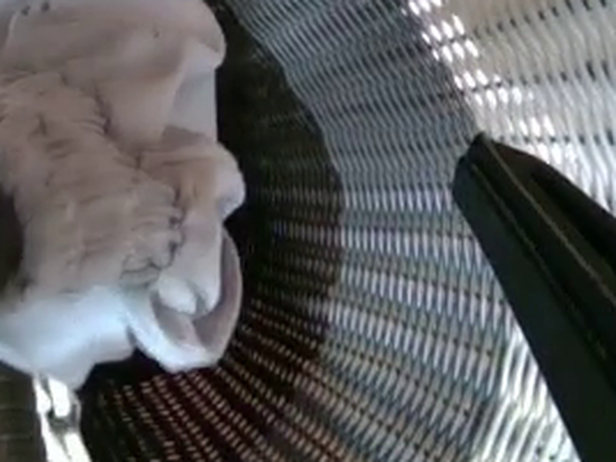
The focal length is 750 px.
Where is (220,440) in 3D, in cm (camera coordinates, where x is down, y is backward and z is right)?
(17.2, -62.4, -7.3)

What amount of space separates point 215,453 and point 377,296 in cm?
18.3

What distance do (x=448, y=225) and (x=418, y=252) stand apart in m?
0.037

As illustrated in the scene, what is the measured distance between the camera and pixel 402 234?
1.885 ft

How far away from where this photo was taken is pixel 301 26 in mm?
555

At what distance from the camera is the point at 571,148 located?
0.457 metres

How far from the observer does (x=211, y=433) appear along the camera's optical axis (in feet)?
2.058

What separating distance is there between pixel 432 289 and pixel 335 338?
10.1 cm

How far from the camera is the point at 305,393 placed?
24.67 inches

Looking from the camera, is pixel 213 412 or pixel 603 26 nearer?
pixel 603 26

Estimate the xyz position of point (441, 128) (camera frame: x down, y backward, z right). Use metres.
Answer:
(-0.068, -0.521, 0.085)

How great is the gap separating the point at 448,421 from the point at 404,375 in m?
0.047

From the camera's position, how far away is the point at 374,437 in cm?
56.9

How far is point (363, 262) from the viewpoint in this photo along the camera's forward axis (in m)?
0.609

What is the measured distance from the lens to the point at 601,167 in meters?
0.447

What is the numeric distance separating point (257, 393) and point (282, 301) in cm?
8.1

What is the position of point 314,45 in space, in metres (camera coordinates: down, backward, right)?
(-0.137, -0.560, 0.004)

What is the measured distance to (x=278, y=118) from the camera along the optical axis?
61.5 cm

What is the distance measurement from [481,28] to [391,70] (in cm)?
8.1
